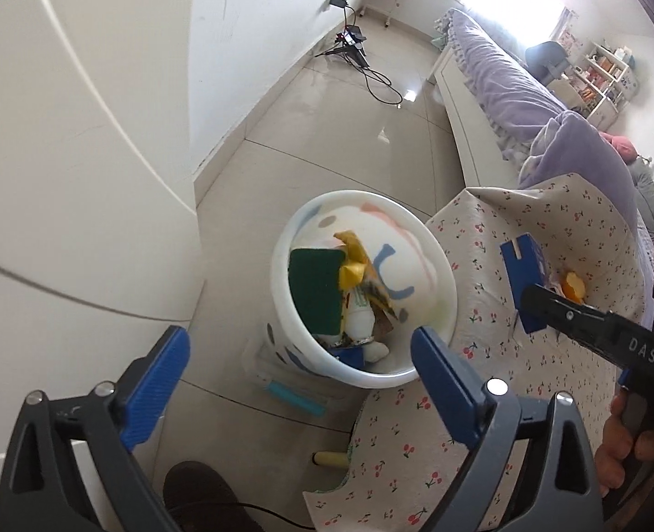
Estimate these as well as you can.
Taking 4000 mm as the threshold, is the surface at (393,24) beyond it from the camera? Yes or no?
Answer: No
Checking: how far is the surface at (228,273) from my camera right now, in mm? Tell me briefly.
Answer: Somewhere near 519 mm.
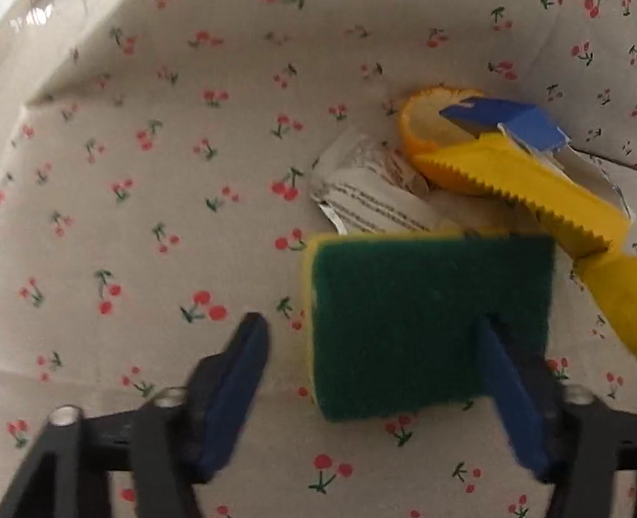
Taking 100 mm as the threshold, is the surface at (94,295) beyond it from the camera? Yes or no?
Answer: Yes
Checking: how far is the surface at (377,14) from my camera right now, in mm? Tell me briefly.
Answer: Somewhere near 143 mm.
